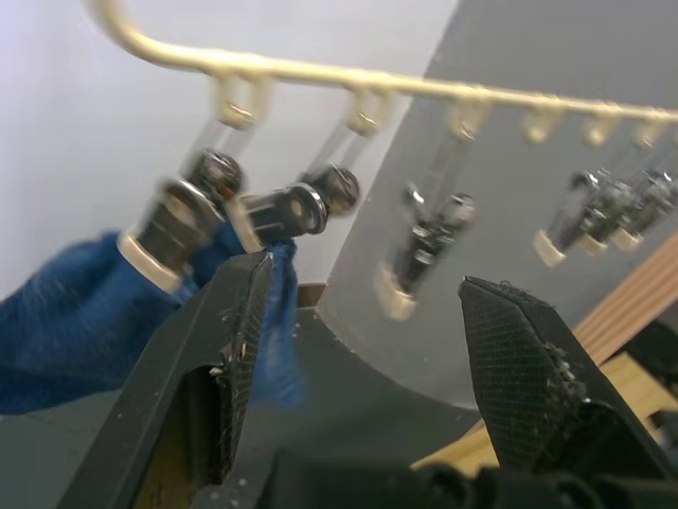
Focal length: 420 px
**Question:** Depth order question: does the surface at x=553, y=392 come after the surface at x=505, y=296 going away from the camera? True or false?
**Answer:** false

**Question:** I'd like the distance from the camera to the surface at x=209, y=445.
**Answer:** That's 2.7 inches.

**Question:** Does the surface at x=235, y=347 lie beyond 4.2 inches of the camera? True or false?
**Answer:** false

